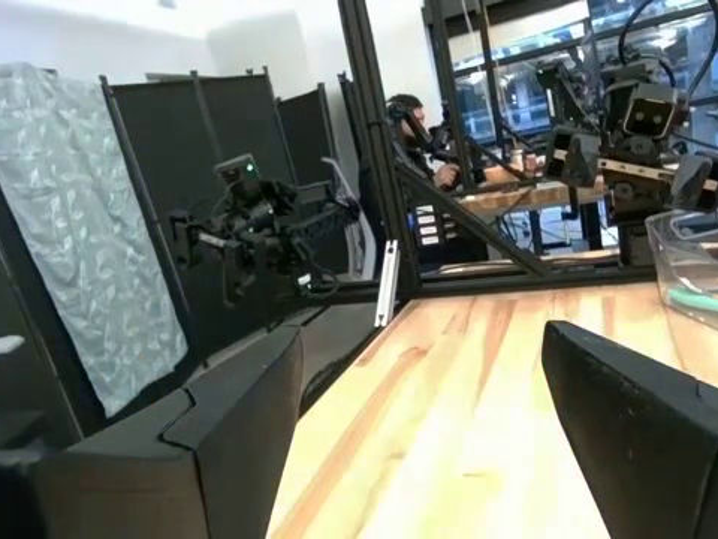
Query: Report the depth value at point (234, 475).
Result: 74 mm
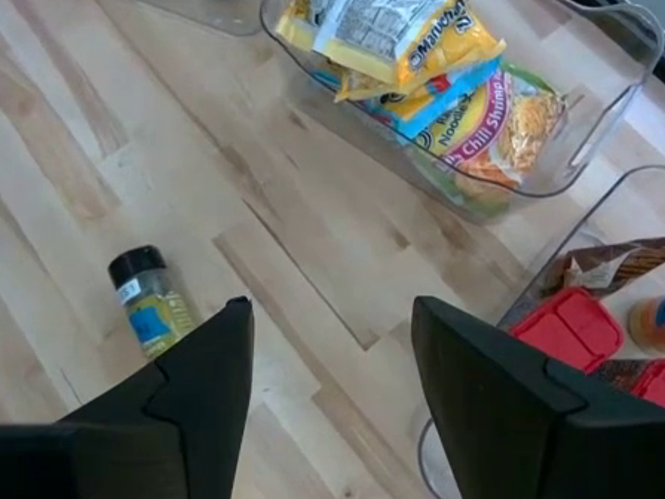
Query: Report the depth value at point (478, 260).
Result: 411 mm
